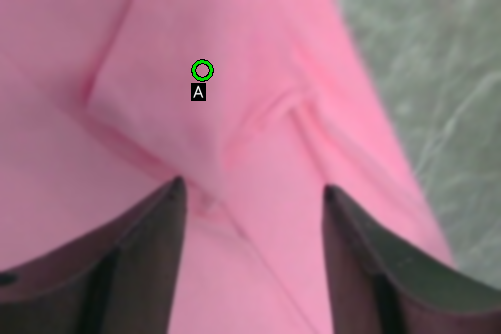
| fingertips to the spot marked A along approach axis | 11.6 cm |
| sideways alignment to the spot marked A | Left 3.4 cm |
